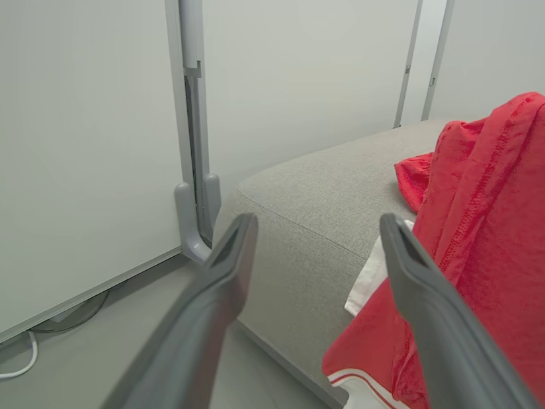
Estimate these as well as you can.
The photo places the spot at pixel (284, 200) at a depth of 49 centimeters.
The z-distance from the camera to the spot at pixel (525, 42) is 100 centimeters.
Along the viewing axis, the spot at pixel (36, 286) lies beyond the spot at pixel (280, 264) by 19 centimeters.
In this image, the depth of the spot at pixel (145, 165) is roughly 71 centimeters.
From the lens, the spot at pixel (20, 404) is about 59 centimeters away.
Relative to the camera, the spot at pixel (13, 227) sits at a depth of 58 centimeters.
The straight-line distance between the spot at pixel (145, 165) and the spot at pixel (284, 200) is 36 centimeters.
